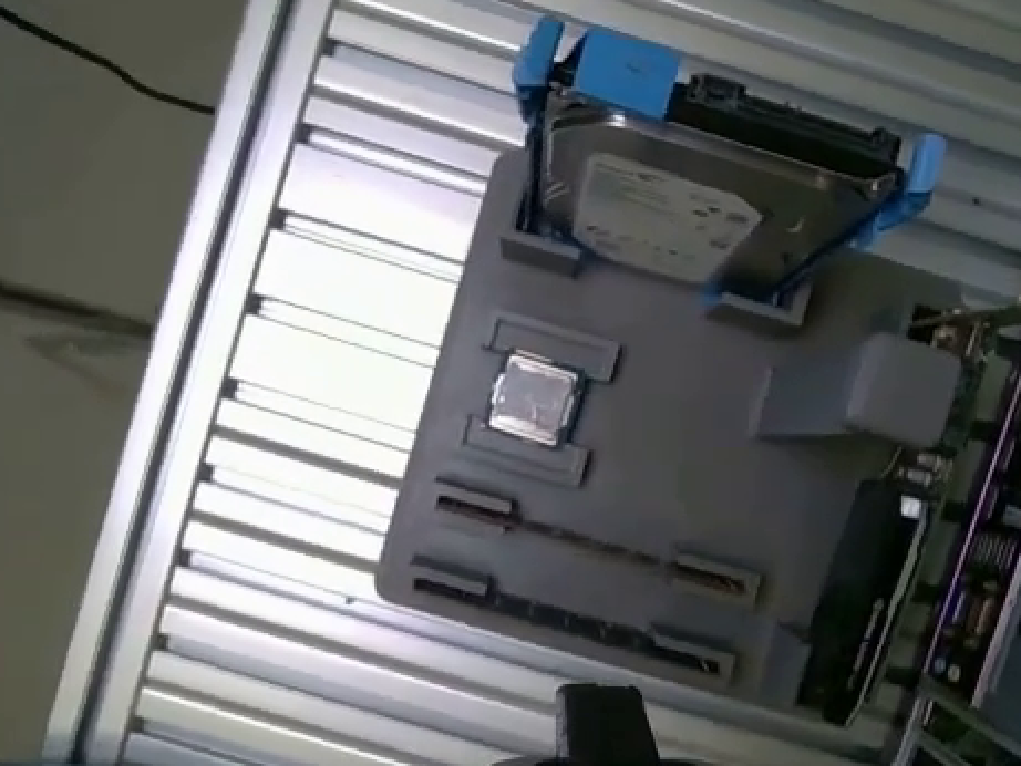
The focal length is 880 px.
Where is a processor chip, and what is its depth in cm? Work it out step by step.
Position in the image: (532, 392)
Opposite edges: (492, 386), (574, 413)
Size in pixels = sqrt((574 - 492)**2 + (413 - 386)**2) = 86 px
Real size ~ 3.7 cm
Depth = focal length * real size / size in pixels = 880 * 3.7 / 86 = 37.9 cm
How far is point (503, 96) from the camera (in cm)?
38.9
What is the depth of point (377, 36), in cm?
38.6
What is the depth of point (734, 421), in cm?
38.7
